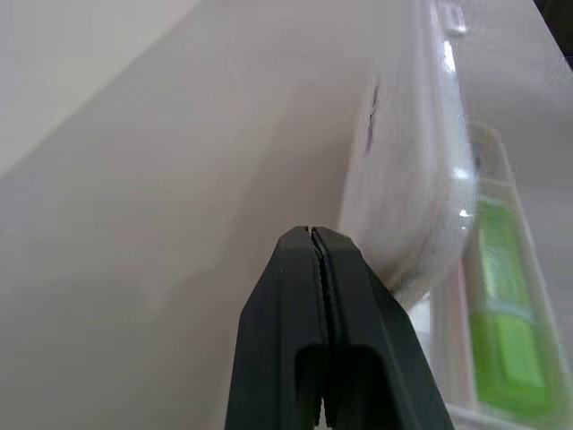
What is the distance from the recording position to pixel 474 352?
0.142 meters

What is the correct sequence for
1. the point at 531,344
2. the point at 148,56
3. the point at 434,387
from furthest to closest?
the point at 148,56 → the point at 531,344 → the point at 434,387

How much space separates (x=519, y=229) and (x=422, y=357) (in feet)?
0.496

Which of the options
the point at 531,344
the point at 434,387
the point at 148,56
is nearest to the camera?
the point at 434,387

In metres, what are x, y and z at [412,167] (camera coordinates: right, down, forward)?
(0.030, -0.012, 0.083)

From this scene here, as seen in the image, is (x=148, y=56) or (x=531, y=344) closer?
(x=531, y=344)

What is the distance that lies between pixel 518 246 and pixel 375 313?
14.7 centimetres

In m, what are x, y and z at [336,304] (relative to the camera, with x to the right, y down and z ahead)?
(0.009, 0.016, 0.063)

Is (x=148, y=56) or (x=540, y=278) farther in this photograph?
(x=148, y=56)

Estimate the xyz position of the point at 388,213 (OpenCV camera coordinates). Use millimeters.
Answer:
(26, -1, 91)

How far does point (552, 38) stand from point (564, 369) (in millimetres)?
342

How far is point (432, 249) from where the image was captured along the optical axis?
0.228 feet

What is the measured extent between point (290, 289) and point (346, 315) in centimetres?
1.1

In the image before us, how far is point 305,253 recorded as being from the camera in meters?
0.074

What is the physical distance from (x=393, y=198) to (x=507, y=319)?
100mm

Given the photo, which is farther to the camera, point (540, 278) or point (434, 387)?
point (540, 278)

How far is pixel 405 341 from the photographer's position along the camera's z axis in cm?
6.2

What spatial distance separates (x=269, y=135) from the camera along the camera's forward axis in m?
0.214

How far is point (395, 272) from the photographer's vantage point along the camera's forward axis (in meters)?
0.078

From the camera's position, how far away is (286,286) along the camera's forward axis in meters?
0.066

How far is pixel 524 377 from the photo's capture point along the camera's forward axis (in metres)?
0.131

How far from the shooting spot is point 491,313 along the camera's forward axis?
0.489 ft
